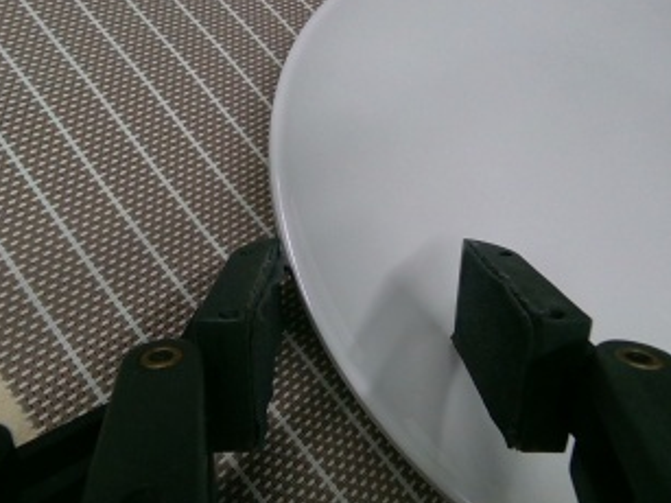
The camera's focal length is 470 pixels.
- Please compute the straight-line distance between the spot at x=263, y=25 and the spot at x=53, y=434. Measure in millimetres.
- 132 millimetres.
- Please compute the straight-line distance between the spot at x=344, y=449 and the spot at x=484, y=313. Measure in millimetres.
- 44 millimetres.
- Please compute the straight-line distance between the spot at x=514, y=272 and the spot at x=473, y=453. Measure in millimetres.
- 35 millimetres.
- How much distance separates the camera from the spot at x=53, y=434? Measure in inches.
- 2.5 inches.
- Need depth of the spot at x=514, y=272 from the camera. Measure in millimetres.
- 83 millimetres.
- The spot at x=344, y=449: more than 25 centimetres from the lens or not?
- No.
